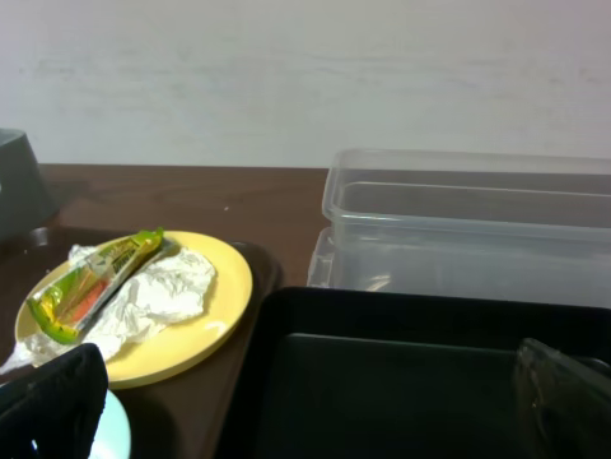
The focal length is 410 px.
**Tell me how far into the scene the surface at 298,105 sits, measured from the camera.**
0.575 metres

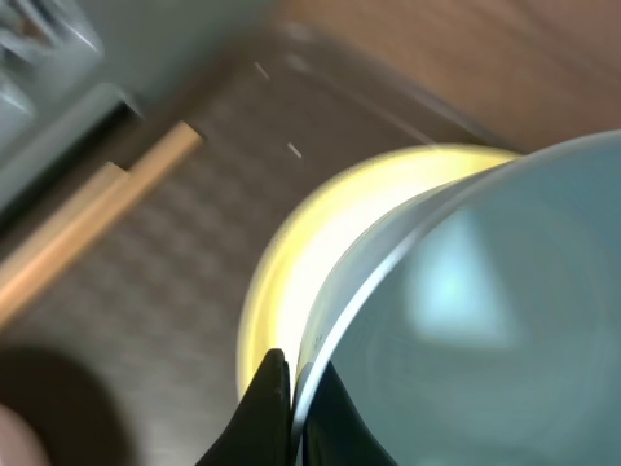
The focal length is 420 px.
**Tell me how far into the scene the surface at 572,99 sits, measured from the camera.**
0.241 metres

